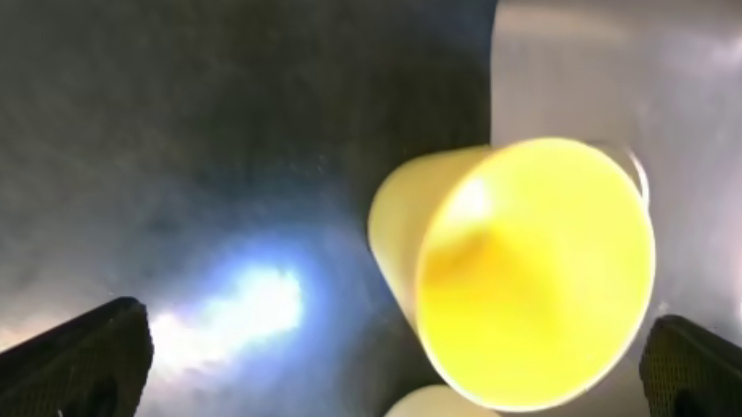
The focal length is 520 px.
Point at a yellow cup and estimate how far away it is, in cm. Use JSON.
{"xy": [514, 334], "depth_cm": 18.0}
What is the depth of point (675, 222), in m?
0.269
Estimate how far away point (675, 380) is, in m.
0.087
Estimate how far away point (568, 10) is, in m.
0.238
